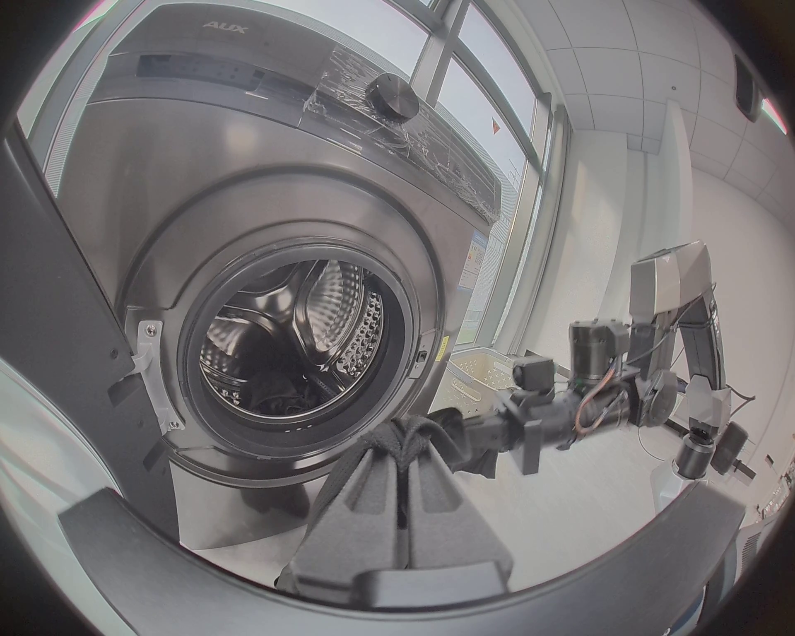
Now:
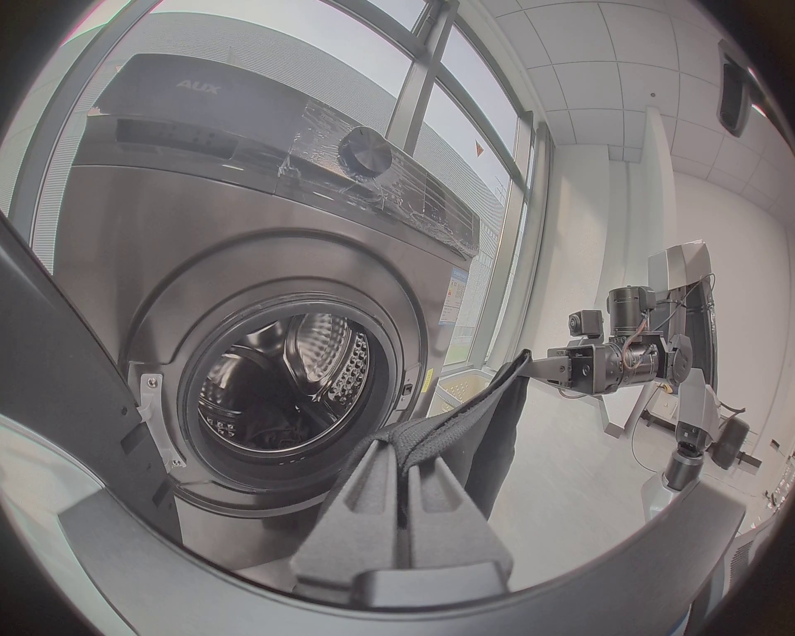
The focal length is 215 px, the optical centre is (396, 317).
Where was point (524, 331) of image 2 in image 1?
[532, 318]
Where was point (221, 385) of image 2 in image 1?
[228, 353]
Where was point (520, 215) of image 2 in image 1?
[535, 198]
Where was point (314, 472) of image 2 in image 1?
[321, 440]
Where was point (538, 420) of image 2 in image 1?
hidden
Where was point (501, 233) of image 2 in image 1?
[515, 214]
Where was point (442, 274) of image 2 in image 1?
[463, 236]
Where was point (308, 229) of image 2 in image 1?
[330, 168]
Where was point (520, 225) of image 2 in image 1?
[534, 208]
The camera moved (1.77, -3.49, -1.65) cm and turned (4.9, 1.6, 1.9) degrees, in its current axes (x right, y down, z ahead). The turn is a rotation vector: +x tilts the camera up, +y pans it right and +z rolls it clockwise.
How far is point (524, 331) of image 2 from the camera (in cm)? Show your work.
Same point in image 1: (532, 318)
Lens distortion: too large to triangulate
Depth ≈ 217.7 cm
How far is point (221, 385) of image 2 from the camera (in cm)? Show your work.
Same point in image 1: (228, 353)
Lens distortion: too large to triangulate
Depth ≈ 42.6 cm
